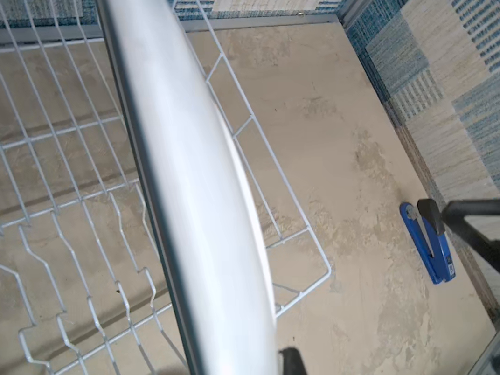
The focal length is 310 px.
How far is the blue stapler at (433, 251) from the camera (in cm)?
54.8
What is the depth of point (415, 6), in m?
0.640
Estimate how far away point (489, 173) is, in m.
0.618
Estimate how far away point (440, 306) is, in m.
0.588
